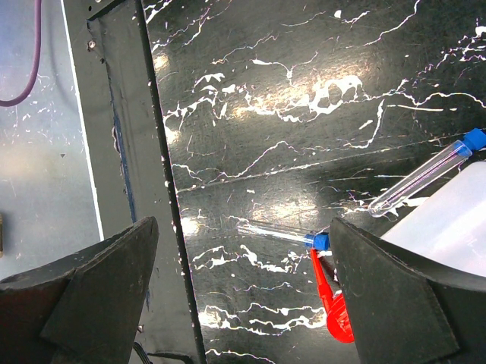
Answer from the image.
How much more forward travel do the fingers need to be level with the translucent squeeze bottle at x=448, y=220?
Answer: I'd say 0.5 in.
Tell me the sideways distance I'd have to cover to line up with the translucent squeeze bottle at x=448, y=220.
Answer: About 4.6 in to the right.
